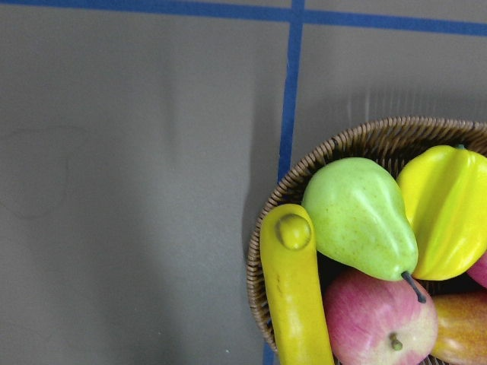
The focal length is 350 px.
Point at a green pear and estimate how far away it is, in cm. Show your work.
Position in the image: (352, 199)
Opposite edges: (339, 160), (376, 277)
Size in the image = sqrt((376 - 339)^2 + (277 - 160)^2) = 123 px
Real size ≈ 7.9 cm
Depth = focal length * real size / size in the image = 350 * 7.9 / 123 = 22.5 cm
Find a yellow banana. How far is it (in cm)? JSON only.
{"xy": [288, 243], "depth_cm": 17.3}
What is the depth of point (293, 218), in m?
0.180
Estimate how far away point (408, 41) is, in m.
0.276
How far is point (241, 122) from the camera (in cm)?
27.6
